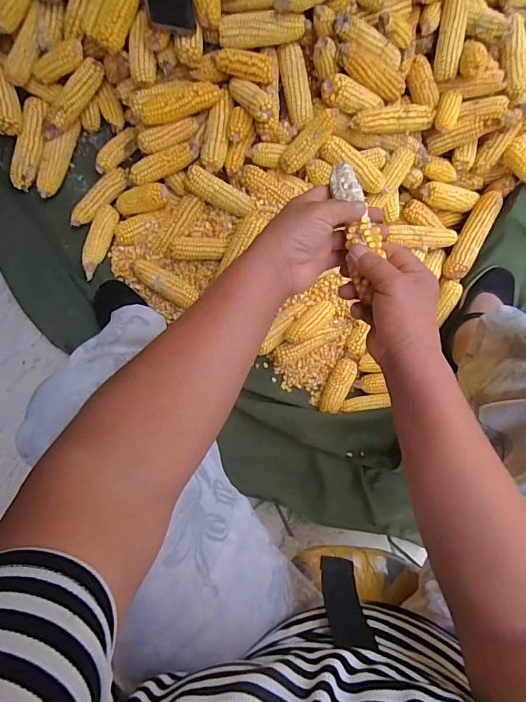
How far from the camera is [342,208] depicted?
365mm

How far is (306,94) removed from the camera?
734mm

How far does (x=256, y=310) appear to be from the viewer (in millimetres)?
332

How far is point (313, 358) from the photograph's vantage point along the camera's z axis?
0.83 metres

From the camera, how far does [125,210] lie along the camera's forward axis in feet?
2.50

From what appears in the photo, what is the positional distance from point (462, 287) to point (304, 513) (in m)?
0.56

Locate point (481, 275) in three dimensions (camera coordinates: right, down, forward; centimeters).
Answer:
(44.7, -15.5, 83.9)

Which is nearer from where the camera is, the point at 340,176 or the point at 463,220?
the point at 340,176

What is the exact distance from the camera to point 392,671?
26.4 centimetres

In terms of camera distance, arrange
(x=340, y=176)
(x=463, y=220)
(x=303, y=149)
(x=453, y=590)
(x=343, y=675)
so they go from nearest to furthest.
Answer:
(x=343, y=675), (x=453, y=590), (x=340, y=176), (x=303, y=149), (x=463, y=220)

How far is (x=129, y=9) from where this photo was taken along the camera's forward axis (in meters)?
0.66

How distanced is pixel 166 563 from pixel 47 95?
2.703 feet

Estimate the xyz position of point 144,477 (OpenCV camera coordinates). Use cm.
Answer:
(-7.0, 7.5, 24.3)

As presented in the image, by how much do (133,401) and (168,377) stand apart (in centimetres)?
2.9

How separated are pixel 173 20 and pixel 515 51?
0.63 metres

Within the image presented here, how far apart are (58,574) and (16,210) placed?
74.2 cm

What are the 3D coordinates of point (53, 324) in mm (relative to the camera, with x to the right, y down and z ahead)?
(-394, -49, 769)

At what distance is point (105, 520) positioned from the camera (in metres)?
0.22

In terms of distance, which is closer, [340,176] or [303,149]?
[340,176]

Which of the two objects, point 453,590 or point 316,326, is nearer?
point 453,590

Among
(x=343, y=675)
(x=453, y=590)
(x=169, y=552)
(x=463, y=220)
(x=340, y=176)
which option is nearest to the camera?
(x=343, y=675)

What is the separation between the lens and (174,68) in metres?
0.71

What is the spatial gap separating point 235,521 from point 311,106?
2.301 ft
